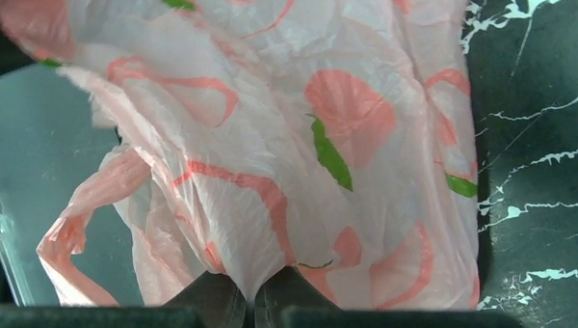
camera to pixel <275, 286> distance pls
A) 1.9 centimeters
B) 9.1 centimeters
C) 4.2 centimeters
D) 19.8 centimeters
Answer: B
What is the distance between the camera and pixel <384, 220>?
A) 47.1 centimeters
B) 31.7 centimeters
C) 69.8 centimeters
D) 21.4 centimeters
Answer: D
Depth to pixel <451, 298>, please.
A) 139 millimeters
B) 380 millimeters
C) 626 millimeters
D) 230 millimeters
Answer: D
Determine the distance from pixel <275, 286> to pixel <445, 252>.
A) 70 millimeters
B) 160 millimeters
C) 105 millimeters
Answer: B
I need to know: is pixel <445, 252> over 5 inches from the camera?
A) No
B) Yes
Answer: B
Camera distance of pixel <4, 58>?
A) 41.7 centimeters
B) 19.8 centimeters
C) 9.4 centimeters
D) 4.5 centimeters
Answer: B
